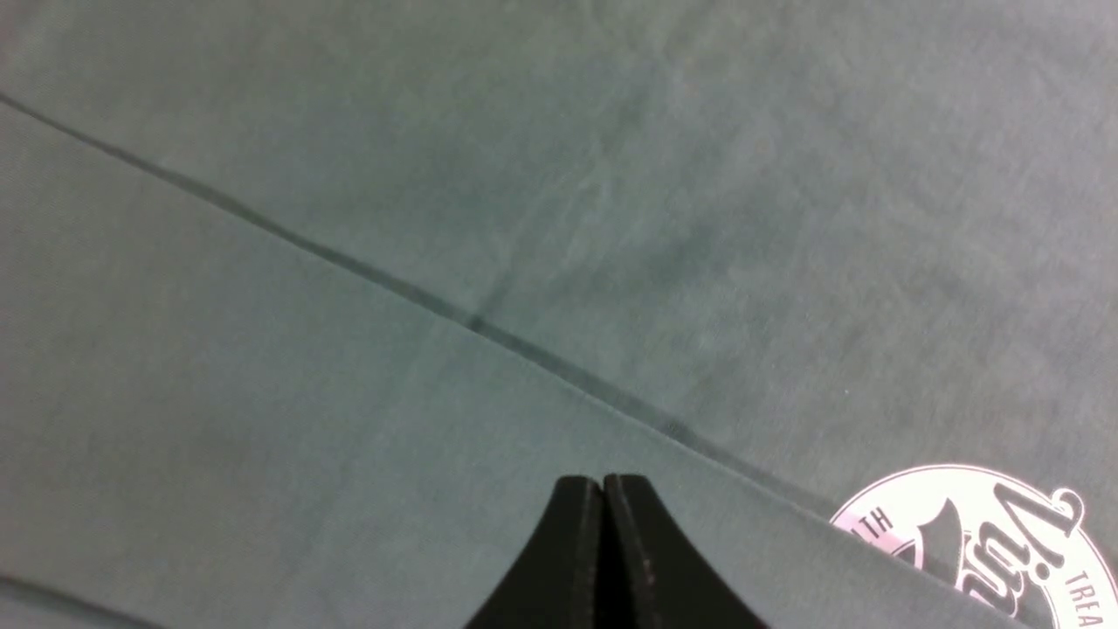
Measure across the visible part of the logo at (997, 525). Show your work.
Physical span ≈ 3.3 cm
Edge pixels: (964, 593), (1020, 481)
Span in the image = √((1020 - 964)² + (593 - 481)²) = 125 px
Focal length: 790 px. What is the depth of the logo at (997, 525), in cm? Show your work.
Distance from the camera = focal length · physical span / span in the image = 790 · 3.3 / 125 = 20.9 cm
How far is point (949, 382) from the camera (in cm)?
21.7
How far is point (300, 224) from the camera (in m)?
0.227
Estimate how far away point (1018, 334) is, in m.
0.219
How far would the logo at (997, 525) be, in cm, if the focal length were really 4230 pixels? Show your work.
Distance from the camera = focal length · physical span / span in the image = 4230 · 3.3 / 125 = 111.7 cm
